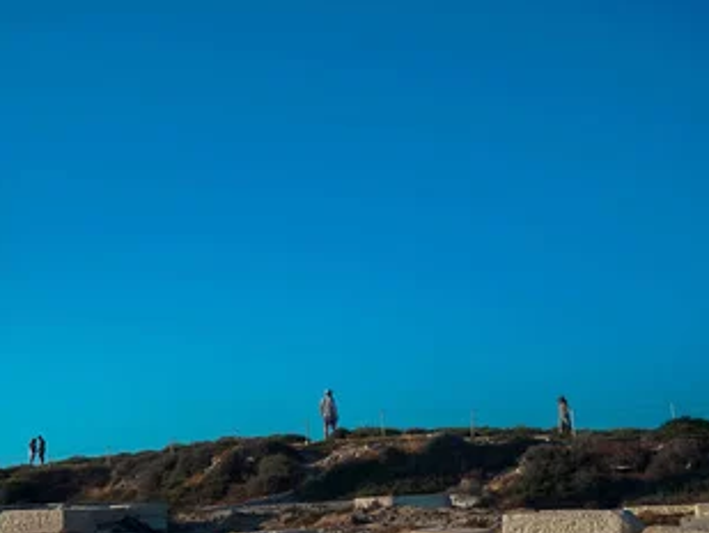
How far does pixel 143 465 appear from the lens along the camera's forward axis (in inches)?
1432

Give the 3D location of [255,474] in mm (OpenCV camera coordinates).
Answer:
(-2709, 5702, 32467)

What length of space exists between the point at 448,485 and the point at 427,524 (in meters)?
12.1

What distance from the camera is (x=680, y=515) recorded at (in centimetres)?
1718

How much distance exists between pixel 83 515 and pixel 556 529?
24.5ft

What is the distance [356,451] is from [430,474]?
3.26 meters

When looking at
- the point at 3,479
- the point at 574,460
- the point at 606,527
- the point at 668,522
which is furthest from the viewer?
the point at 3,479

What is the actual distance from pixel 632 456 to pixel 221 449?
1296cm

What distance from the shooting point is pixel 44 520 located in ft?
56.5

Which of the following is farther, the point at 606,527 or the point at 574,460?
the point at 574,460

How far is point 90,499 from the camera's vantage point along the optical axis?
108ft

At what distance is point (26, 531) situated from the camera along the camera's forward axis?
17376 mm

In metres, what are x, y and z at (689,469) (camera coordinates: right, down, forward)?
(8.01, 4.86, 28.30)

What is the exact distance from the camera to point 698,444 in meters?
30.1

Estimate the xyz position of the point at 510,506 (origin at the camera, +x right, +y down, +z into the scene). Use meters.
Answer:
(3.28, 5.03, 24.85)

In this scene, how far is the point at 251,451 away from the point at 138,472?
11.9 ft

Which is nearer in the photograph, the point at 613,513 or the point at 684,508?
the point at 613,513

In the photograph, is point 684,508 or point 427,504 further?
point 427,504

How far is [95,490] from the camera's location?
3440 centimetres

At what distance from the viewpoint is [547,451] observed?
2985cm

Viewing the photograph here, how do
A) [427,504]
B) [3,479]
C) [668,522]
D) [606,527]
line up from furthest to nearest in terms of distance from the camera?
[3,479] → [427,504] → [668,522] → [606,527]

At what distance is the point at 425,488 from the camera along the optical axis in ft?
99.5

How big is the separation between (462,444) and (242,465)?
20.6ft
